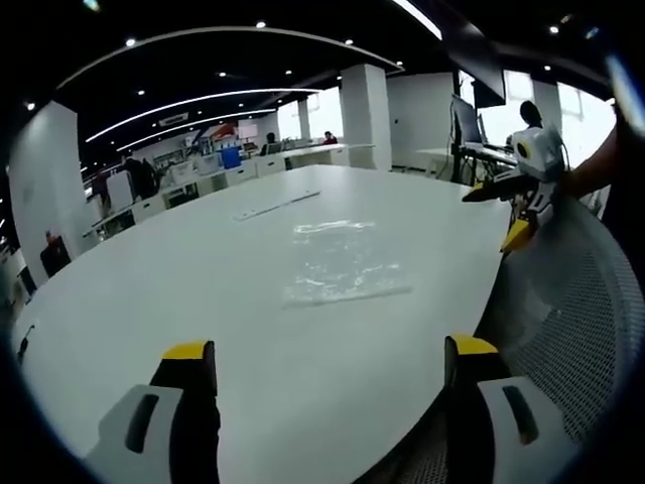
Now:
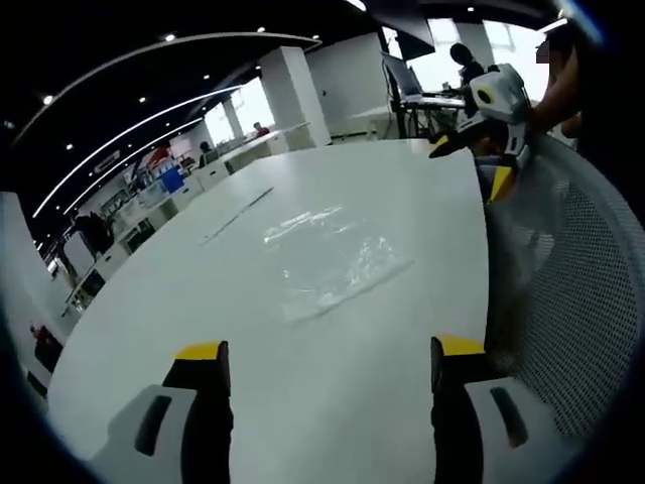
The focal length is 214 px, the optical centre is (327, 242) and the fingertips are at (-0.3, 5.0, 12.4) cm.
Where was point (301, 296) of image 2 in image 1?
[305, 284]
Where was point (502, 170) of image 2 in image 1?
[520, 223]
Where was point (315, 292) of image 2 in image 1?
[320, 286]
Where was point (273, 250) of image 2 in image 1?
[299, 243]
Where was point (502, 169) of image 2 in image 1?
[520, 222]
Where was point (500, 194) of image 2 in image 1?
[513, 244]
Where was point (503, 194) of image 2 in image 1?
[516, 245]
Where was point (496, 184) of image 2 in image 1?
[511, 234]
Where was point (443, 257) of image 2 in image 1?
[445, 292]
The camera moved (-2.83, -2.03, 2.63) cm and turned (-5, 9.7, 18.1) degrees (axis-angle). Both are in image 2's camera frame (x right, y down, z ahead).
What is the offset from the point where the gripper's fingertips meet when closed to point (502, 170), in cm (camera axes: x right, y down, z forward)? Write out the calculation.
Match in image 1: (520, 223)
Lens distortion: significant, but it mostly cancels in the depth
Without the rotation = (520, 223) rotated by (5, -9.7, -18.1) degrees = (450, 159)
Disparity in x = 450 - 502 = -52 px
Pixels from centre = 450 - 327 = 123 px
Depth = (focal length × move right - pixels from centre × move ahead) / disparity = (214 × (-2.83) - 123 × 2.63) / (-52) = (-605.62 - 323.49) / (-52) = -929.11 / (-52) = 17.9 cm
Right of the camera ≈ 20.8 cm
Down from the camera ≈ -8.4 cm
Offset = (right, down, depth) - fingertips = (20.8, -8.4, 17.9) - (-0.3, 5.0, 12.4) = (21.1, -13.4, 5.5) cm
Would closing now pinch that exact spot? no
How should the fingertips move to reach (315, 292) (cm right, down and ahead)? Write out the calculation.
Match in image 1: (320, 286)
Lens distortion: small
Without the rotation = (320, 286) rotated by (5, -9.7, -18.1) degrees = (295, 273)
Disparity in x = 295 - 315 = -20 px
Pixels from centre = 295 - 327 = -32 px
Depth = (focal length × move right - pixels from centre × move ahead) / disparity = (214 × (-2.83) - (-32) × 2.63) / (-20) = (-605.62 - (-84.16)) / (-20) = -521.46 / (-20) = 26.1 cm
Right of the camera ≈ -1.5 cm
Down from the camera ≈ 6.3 cm
Offset = (right, down, depth) - fingertips = (-1.5, 6.3, 26.1) - (-0.3, 5.0, 12.4) = (-1.2, 1.3, 13.7) cm
Would closing now pinch that exact spot? no
